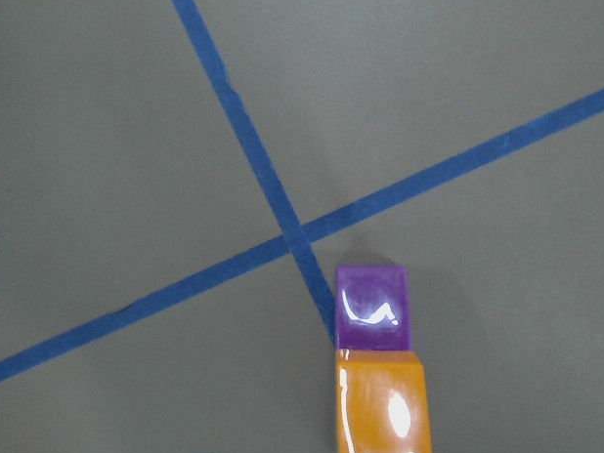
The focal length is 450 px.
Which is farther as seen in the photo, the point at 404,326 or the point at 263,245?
the point at 263,245

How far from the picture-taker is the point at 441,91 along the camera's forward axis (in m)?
0.21

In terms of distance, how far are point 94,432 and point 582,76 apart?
0.968 feet

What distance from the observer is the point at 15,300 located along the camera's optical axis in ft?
0.77

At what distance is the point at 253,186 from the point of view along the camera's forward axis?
0.729 feet

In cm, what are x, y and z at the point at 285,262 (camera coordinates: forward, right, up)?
(22.2, -0.8, -1.7)

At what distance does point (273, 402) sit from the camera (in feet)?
0.73

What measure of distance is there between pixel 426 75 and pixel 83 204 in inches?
7.14

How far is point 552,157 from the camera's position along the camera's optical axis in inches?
8.29

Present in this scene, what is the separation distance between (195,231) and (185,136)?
0.05m

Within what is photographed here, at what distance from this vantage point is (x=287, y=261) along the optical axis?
8.73 inches

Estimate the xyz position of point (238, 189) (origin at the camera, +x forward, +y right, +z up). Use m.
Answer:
(0.223, -0.031, 0.018)

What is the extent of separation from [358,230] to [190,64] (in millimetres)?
117

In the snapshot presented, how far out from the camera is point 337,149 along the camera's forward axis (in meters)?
0.22

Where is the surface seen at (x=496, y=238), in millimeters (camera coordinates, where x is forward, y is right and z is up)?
(213, 92, -6)

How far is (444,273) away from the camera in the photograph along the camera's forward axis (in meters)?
0.22

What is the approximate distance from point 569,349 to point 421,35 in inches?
6.44

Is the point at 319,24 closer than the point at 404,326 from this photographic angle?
No

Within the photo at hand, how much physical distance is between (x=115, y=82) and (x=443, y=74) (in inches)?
6.35

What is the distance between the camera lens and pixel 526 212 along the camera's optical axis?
0.21 meters
